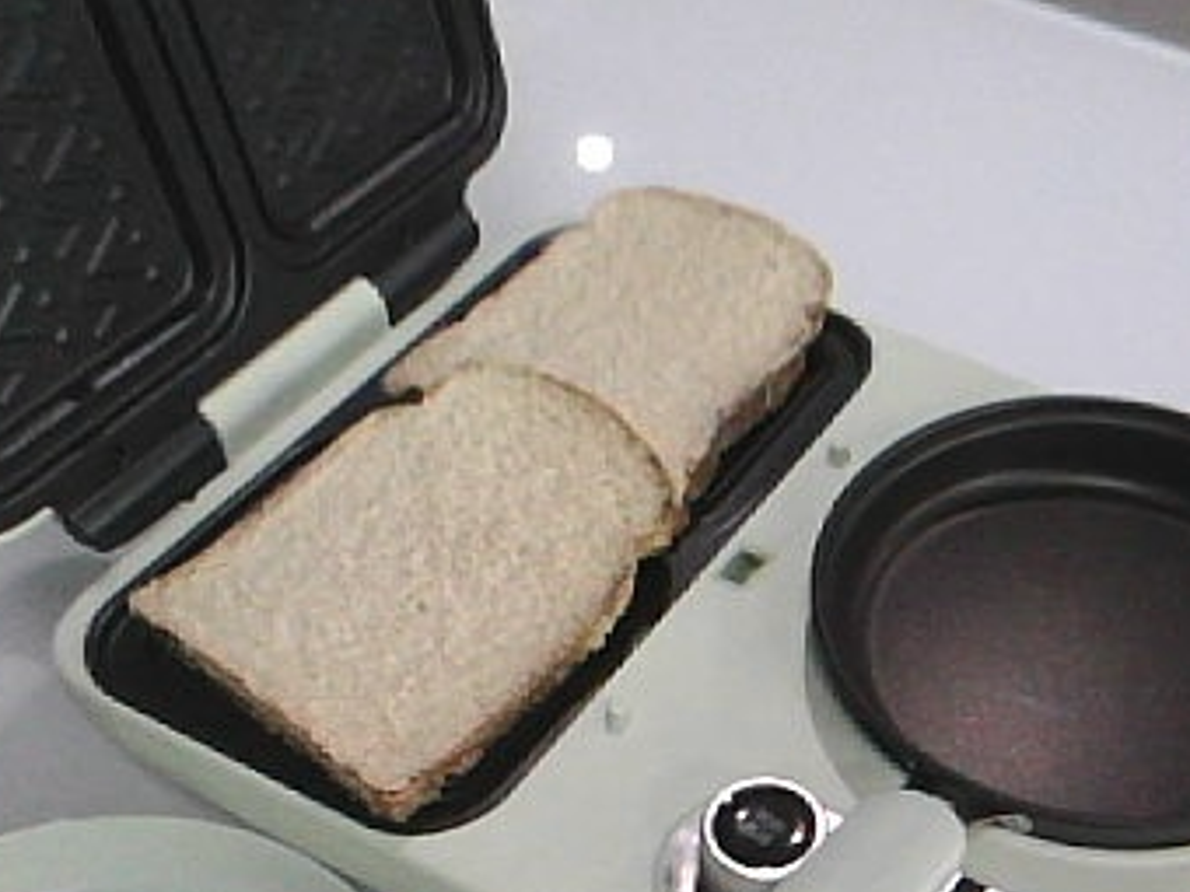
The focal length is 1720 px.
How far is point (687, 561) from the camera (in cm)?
51.2
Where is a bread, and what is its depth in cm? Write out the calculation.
Location: (435, 571)
Edges: (261, 717), (597, 400)
Apparent size = sqrt((597 - 261)**2 + (717 - 400)**2) = 462 px
Actual size ~ 13.6 cm
Depth = focal length * actual size / apparent size = 1720 * 13.6 / 462 = 50.6 cm
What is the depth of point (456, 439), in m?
0.508
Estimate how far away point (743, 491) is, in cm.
53.4
